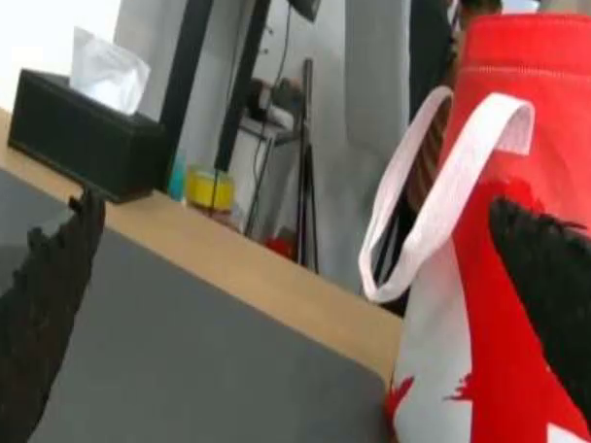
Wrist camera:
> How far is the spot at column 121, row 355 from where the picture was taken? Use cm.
40.6 centimeters
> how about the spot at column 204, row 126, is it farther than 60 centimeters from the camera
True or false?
true
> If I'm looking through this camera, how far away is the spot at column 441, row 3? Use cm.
178.6 centimeters
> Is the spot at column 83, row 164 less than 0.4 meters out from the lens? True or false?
false
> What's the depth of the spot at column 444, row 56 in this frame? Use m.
1.890 meters
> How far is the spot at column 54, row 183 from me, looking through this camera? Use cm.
65.9 centimeters
